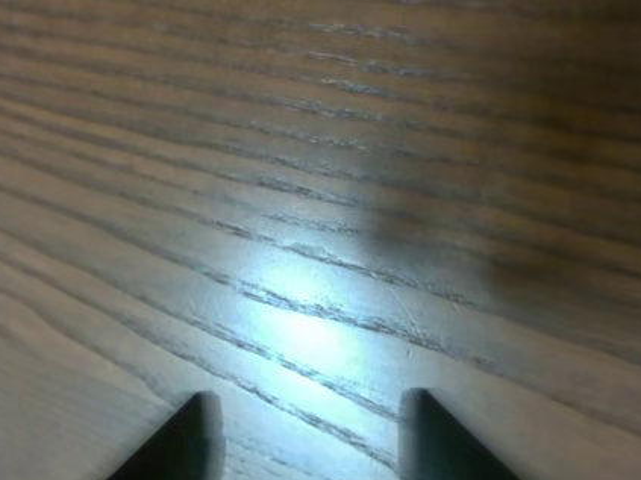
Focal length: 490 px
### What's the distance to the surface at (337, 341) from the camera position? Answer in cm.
13.2 centimetres.

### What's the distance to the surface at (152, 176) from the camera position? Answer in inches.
5.4 inches.

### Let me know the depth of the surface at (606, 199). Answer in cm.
10.0 centimetres.

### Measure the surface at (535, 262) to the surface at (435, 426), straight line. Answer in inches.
1.7 inches.

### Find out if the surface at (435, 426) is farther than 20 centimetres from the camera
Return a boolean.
False

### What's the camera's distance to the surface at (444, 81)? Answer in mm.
104 millimetres.

